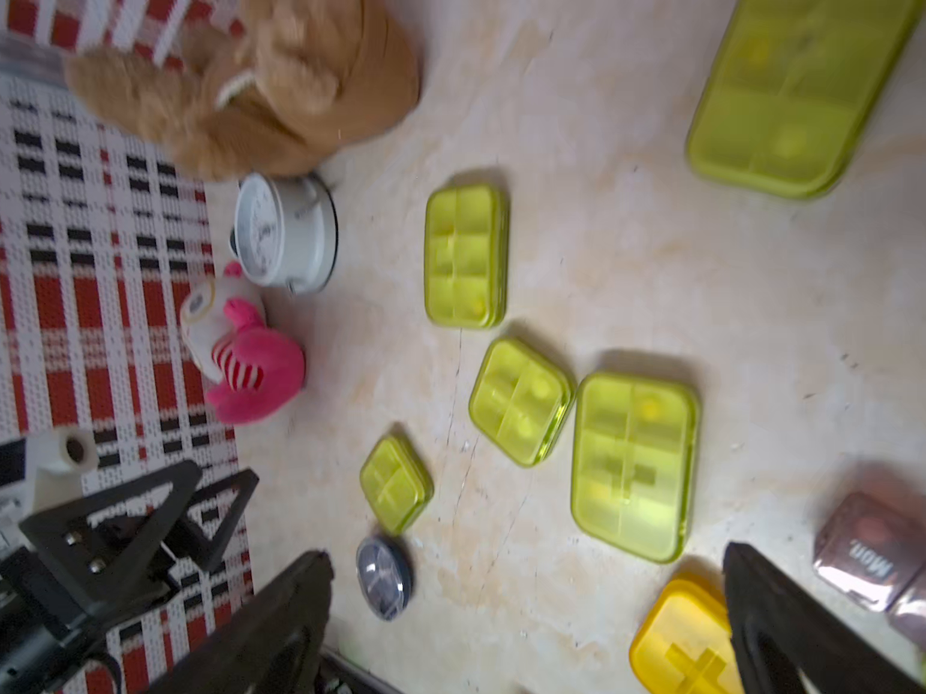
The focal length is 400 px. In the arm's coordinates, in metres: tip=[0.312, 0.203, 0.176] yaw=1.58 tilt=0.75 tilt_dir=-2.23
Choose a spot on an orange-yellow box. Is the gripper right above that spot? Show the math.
Orange-yellow box: pixel (684, 654)
Where the gripper would land: (687, 449)
Offset right in the image ≈ -0.001 m
Offset up in the image ≈ -0.108 m
Image right, in the arm's axes = (cos(yaw), sin(yaw)) = (cos(1.58), sin(1.58)) = (-0.009, 1.000)
Image up, in the arm's axes = (-sin(yaw), cos(yaw)) = (-1.000, -0.009)
Move = offset right × image right + offset up × image up = -0.001 × (-0.009, 1.000) + (-0.108) × (-1.000, -0.009) = (0.108, 0.000) m
Goal = tip + move = (0.312, 0.203) + (0.108, 0.000) = (0.420, 0.203) m
Distance to move = √(0.108² + 0.000²) = 0.108 m
Lined up (within 0.02 m)? 0.108 ≥ 0.02, so no
